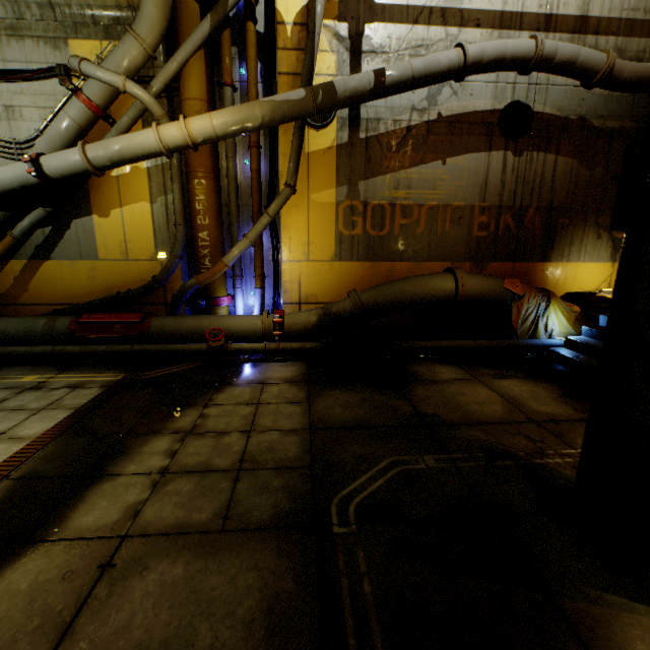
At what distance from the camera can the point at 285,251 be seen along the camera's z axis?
798 centimetres

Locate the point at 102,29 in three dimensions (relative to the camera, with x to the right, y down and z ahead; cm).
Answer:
(-462, -612, 674)

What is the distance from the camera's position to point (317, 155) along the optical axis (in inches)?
297

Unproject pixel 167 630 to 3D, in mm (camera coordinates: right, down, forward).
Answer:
(-935, 1808, 1925)

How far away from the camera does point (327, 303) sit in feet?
27.3

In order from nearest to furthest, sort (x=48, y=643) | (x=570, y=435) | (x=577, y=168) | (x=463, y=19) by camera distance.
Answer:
(x=48, y=643), (x=570, y=435), (x=463, y=19), (x=577, y=168)

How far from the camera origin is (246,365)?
6.42 metres

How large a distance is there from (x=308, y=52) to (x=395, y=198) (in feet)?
11.4

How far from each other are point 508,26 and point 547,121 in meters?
2.23

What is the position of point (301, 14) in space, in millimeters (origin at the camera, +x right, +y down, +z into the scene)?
(-509, -6616, 6930)

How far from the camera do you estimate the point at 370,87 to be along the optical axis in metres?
6.26

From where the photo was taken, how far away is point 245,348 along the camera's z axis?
6707 millimetres

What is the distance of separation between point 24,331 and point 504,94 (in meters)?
11.8

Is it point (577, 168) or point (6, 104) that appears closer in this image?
point (6, 104)

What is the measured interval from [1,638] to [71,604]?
0.32 metres

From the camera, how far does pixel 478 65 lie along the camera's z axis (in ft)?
20.8

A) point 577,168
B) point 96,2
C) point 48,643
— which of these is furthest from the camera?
point 577,168

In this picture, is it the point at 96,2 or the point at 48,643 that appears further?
the point at 96,2

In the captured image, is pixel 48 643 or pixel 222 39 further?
pixel 222 39

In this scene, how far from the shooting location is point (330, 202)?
7.80 meters

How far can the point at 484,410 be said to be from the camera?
182 inches

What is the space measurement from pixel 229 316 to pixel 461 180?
6430 millimetres

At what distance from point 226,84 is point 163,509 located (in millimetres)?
8123
